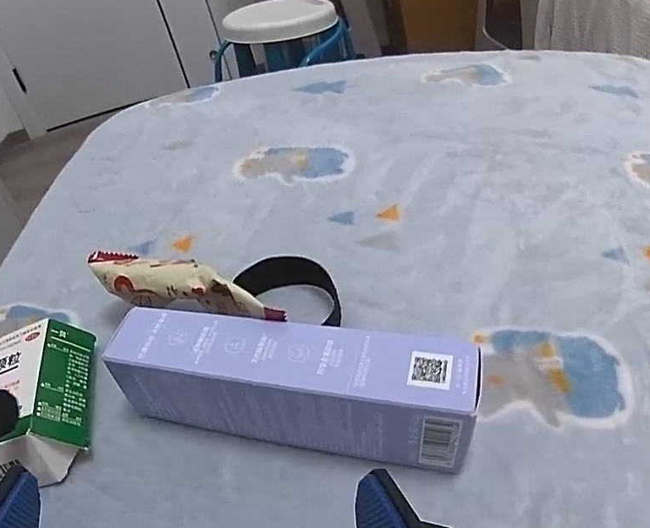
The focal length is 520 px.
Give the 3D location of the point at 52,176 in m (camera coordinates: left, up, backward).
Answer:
(0.874, 0.315, -1.532)

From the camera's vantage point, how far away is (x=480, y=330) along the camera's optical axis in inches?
9.72

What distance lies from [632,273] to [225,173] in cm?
29.4

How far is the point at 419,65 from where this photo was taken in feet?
1.682

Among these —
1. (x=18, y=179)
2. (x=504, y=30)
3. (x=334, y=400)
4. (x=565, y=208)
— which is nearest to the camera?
(x=334, y=400)

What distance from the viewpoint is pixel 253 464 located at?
0.205 metres

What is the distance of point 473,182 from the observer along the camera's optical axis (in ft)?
1.122

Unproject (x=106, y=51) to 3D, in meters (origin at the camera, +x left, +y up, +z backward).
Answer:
(0.746, 0.809, -1.676)

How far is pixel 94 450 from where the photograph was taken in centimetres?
21.5

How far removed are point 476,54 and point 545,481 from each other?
47.1 cm

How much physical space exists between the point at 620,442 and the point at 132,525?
21.4cm

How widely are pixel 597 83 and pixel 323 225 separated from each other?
356 millimetres

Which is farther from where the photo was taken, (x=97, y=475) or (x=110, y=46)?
(x=110, y=46)

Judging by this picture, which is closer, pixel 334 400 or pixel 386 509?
pixel 386 509

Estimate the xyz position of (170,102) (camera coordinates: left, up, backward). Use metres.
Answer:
(0.161, 0.181, -0.537)

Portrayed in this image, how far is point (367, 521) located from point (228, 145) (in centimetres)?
36.8

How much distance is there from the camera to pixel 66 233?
36.8 cm

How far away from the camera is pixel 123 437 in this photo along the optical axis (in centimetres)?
22.0

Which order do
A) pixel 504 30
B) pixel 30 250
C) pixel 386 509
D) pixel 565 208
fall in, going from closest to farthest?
pixel 386 509
pixel 565 208
pixel 30 250
pixel 504 30

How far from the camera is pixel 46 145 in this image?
1.761 metres

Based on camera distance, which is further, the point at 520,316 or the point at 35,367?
the point at 520,316

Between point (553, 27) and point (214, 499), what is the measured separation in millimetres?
982

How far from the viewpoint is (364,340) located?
0.630 feet
